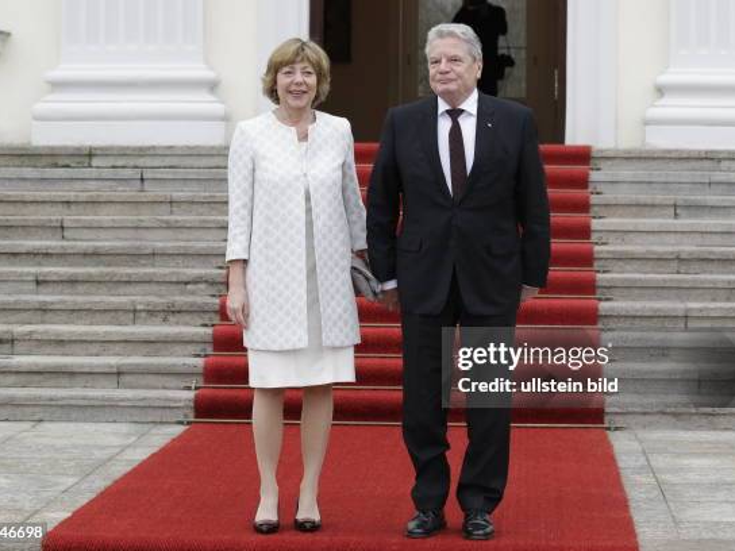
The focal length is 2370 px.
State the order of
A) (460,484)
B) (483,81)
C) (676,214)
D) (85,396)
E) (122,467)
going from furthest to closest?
1. (483,81)
2. (676,214)
3. (85,396)
4. (122,467)
5. (460,484)

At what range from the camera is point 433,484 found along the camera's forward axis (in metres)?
8.63

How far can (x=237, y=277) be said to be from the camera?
8.74 m

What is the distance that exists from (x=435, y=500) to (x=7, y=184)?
7.85m

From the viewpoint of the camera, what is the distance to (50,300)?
44.9ft

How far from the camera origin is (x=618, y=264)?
1414 cm

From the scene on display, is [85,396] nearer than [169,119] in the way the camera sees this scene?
Yes

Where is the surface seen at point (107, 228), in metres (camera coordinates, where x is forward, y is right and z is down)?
(14.81, -1.63, -0.29)

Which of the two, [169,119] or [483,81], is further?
[483,81]

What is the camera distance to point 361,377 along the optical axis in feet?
41.8

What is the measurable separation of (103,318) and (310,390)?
4926 mm

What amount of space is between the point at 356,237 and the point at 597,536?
1.44 meters

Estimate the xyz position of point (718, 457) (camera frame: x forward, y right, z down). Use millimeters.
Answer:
(11122, 1648, 854)

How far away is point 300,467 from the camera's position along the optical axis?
34.6ft

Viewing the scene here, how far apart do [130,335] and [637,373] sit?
284 cm

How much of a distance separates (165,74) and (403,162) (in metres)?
8.25

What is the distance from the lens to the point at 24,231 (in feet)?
48.7

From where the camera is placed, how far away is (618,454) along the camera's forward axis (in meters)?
11.2

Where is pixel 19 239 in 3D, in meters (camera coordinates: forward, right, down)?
(14.84, -2.18, -0.22)

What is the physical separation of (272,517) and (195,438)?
3149mm

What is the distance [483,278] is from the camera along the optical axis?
335 inches

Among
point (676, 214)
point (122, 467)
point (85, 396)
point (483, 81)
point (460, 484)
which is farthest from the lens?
point (483, 81)

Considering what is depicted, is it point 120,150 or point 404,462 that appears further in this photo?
point 120,150
